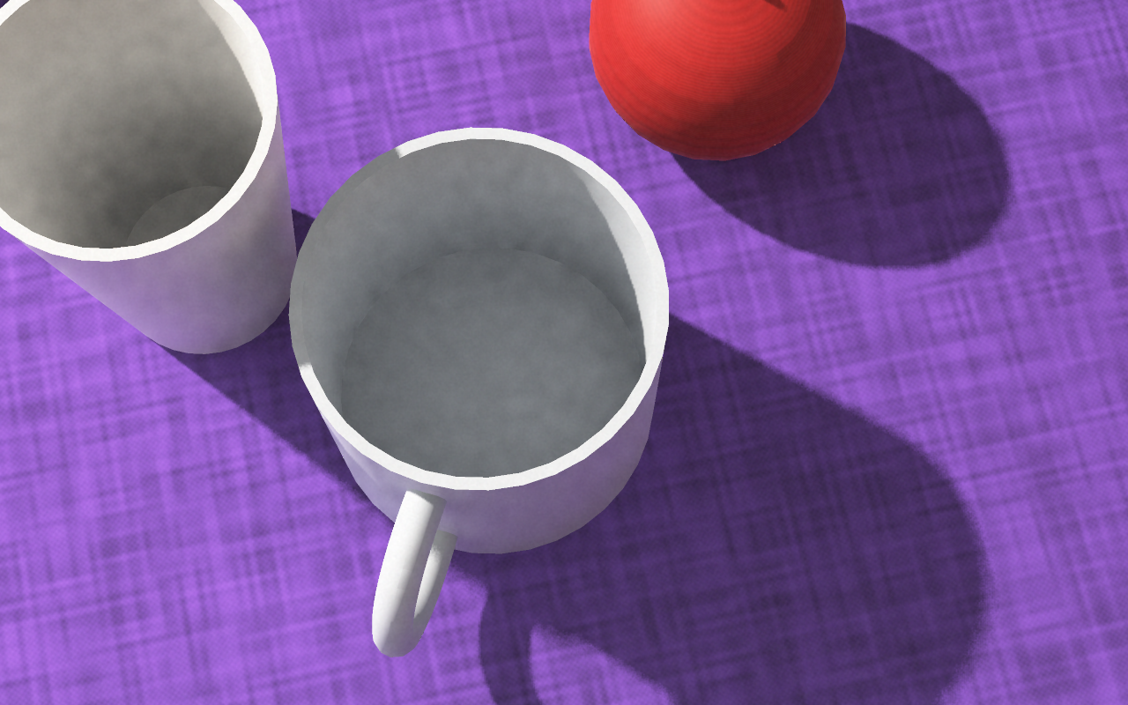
camera to the spot at (614, 486) distance pls approximately 502 millimetres
Quick one: the spot at (174, 355) nearer the lens than the spot at (310, 385)? Write 1 for yes and 0 for no. 0
If you stretched a string from the cup at (149, 162) straight to the mug at (478, 349), how long would it be? approximately 105 millimetres
The mug at (478, 349) — depth? approximately 526 millimetres
Range to the cup at (149, 162)? approximately 519 millimetres
